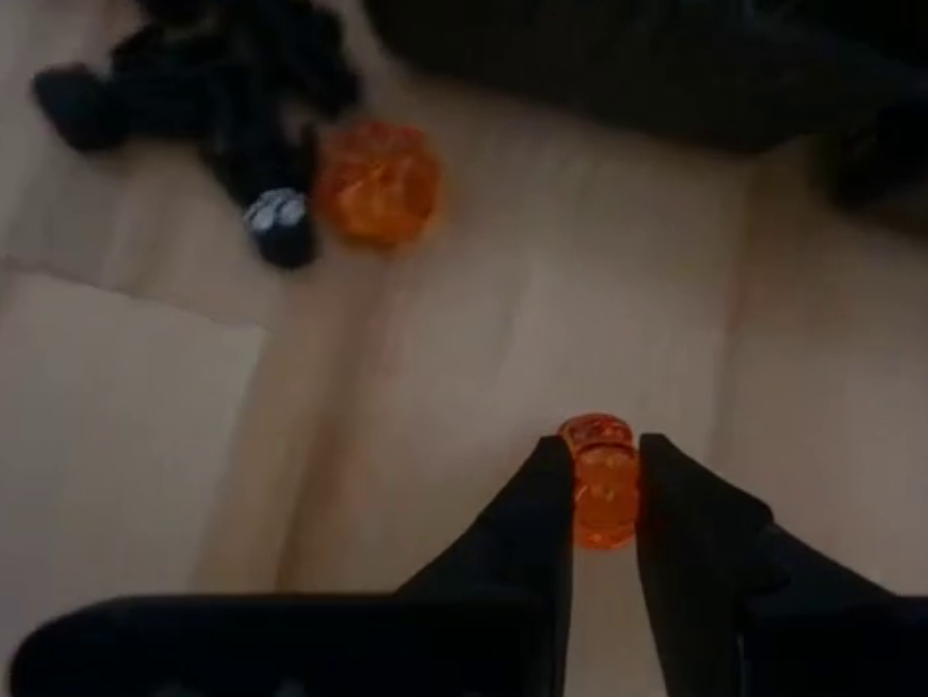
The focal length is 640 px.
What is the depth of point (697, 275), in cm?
14.6
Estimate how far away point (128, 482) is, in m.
0.109
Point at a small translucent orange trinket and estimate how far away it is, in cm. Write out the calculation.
Location: (601, 499)
Edge pixels: (593, 413), (615, 548)
Size in pixels = sqrt((615 - 593)^2 + (548 - 413)^2) = 137 px
Physical size ≈ 2.4 cm
Depth = focal length * physical size / size in pixels = 640 * 2.4 / 137 = 11.2 cm
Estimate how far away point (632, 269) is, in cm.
14.1
